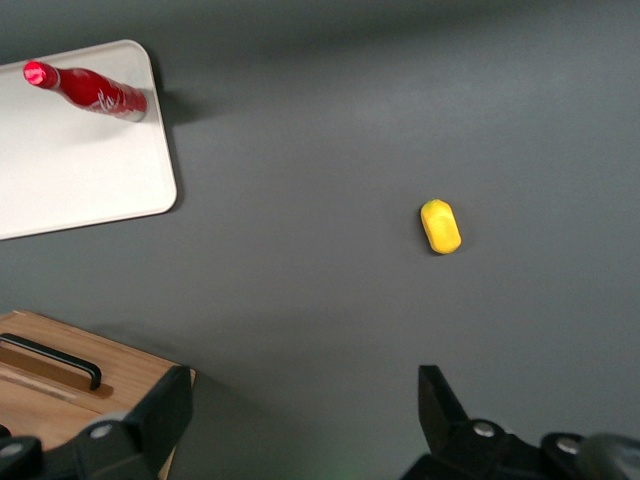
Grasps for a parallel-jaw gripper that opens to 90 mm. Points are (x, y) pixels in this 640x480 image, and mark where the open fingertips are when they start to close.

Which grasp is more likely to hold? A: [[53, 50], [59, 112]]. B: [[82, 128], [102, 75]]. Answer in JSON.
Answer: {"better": "A", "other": "misses"}

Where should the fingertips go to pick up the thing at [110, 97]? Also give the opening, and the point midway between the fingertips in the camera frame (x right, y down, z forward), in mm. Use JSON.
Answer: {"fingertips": [[51, 110], [74, 58]], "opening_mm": 68, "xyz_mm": [-311, -185, 453]}

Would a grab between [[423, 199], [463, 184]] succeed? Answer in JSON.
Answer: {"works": false, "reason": "slips"}

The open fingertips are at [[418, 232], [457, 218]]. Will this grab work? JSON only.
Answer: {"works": true}

